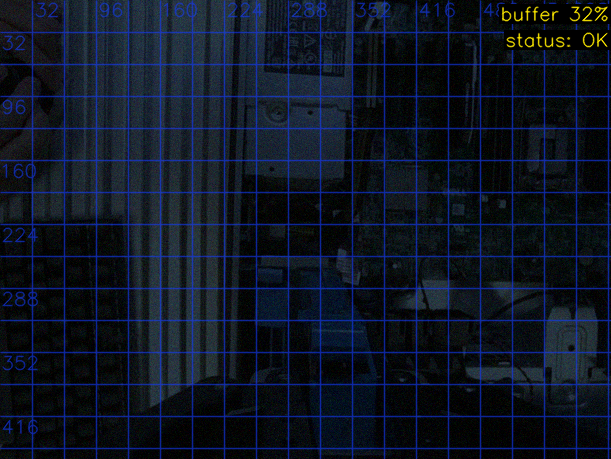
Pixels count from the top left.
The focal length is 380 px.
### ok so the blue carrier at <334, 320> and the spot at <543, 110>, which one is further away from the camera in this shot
I think the spot at <543, 110>.

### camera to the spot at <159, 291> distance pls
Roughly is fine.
The depth is 0.41 meters.

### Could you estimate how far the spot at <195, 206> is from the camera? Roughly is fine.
I'd estimate 0.40 meters.

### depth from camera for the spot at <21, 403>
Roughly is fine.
Maybe 0.37 meters.

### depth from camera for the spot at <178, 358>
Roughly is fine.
Its depth is about 0.41 meters.

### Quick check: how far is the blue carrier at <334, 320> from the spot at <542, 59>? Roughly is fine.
Approximately 0.42 meters.

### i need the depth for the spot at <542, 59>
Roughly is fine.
The camera is 0.40 meters from the spot at <542, 59>.

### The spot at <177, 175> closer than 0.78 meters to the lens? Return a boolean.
true

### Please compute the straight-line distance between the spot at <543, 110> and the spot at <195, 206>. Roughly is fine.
I'd say 0.39 meters.

